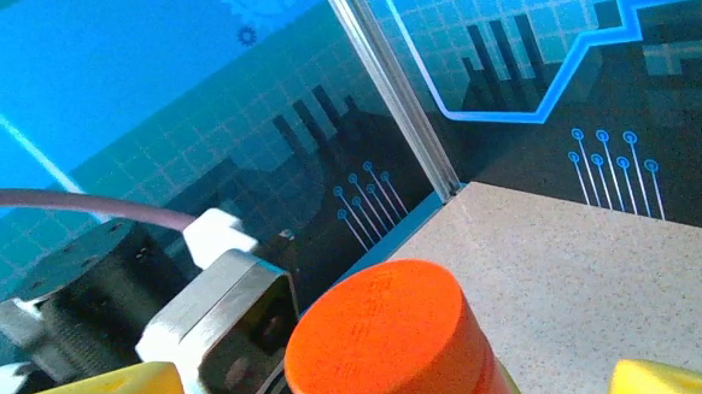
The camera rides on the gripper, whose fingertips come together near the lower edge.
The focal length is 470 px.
jaw tip to the orange bottle seen at (390,364) distance ... 1 cm
